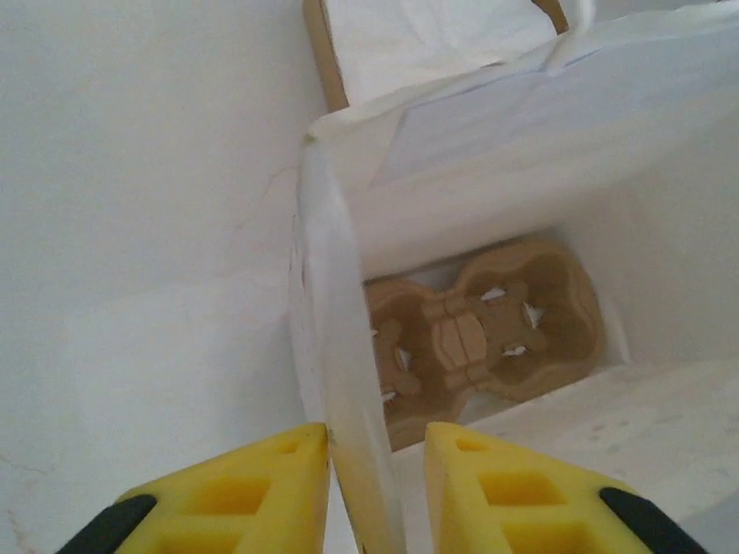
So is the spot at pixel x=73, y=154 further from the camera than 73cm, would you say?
nope

